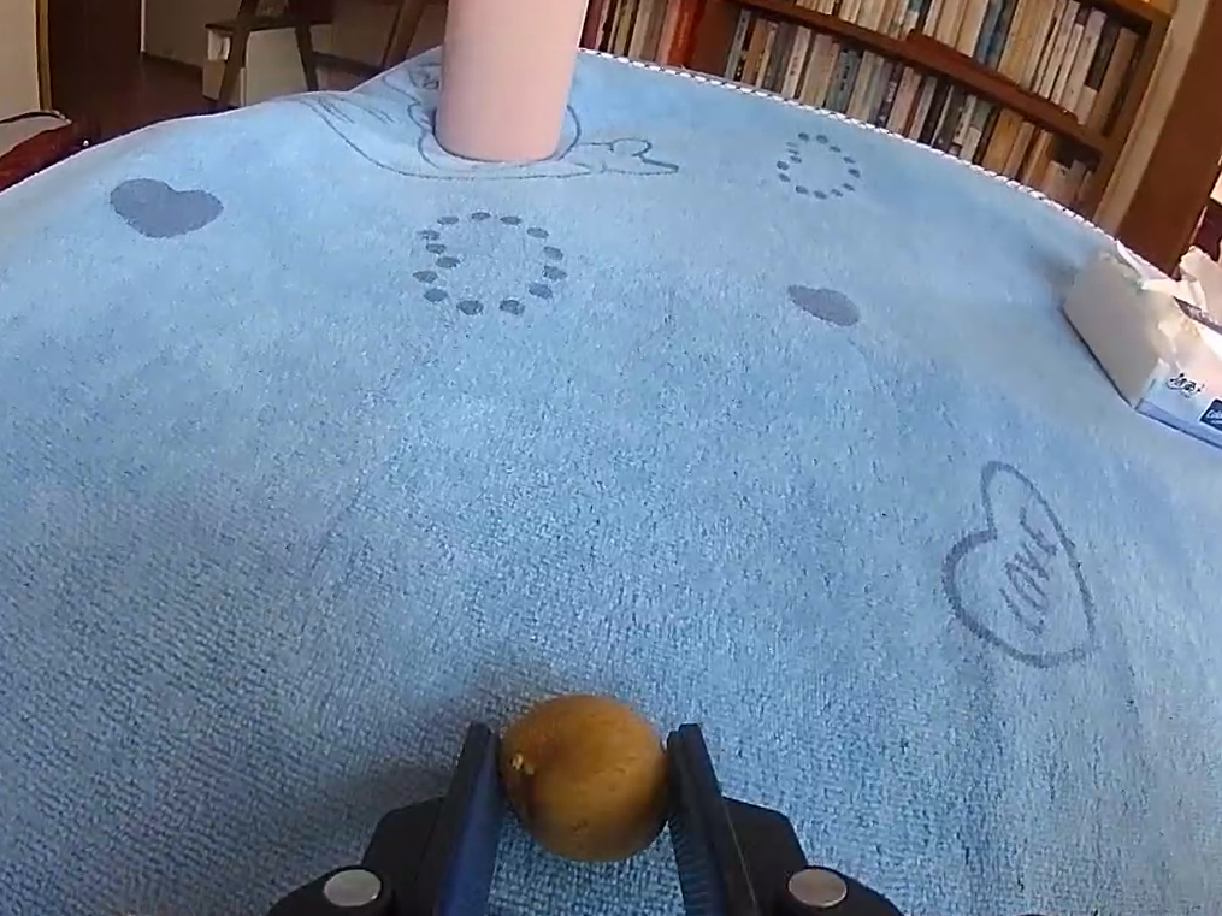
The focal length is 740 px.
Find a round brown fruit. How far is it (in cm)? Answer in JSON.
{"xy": [586, 782], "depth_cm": 10.6}
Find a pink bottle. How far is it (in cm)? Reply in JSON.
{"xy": [526, 6], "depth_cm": 25.7}
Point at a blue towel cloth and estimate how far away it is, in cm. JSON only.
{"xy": [472, 439], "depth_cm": 17.0}
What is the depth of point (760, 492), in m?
0.18
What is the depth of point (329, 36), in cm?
226.2
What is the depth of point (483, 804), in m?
0.10
